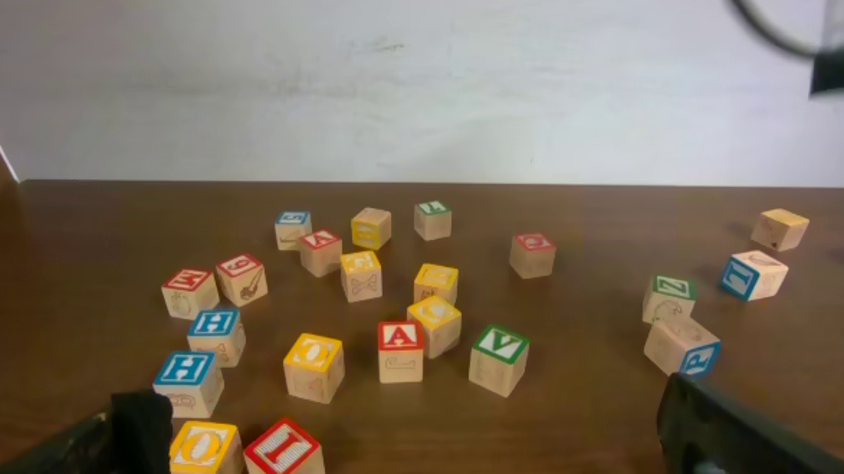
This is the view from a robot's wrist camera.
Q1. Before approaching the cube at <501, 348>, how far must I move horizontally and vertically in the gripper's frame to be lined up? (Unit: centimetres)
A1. 6.7 centimeters to the right and 12.3 centimeters down

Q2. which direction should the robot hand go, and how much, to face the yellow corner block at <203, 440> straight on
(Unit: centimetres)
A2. 10.5 centimeters to the left and 13.0 centimeters down

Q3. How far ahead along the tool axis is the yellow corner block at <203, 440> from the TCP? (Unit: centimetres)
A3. 10.6 centimeters

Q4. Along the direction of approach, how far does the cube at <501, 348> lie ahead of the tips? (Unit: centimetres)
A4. 17.6 centimeters

